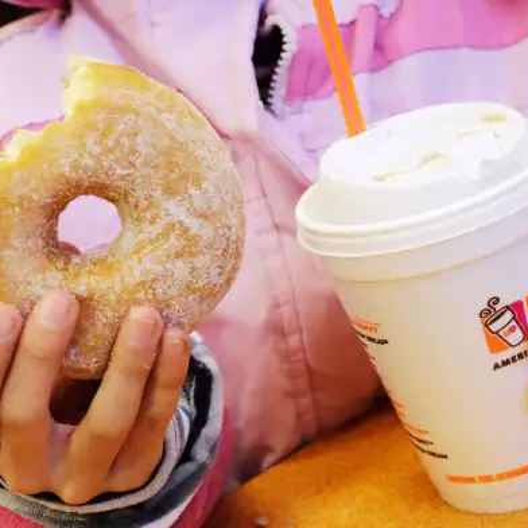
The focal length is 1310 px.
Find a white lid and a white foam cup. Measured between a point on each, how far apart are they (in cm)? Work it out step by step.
White lid: pixel (429, 178), depth ≈ 41.0 cm
White foam cup: pixel (454, 288), depth ≈ 41.6 cm
Difference in the image plane ≈ 3.6 cm
Depth difference = 41.6 − 41.0 = 0.6 cm
Straight-line distance = √(difference in the image plane² + depth difference²) = √(3.6² + 0.6²) = 3.6 cm
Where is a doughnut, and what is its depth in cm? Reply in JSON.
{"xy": [116, 170], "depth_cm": 40.4}
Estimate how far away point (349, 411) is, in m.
0.546
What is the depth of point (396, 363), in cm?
43.7
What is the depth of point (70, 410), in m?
0.471
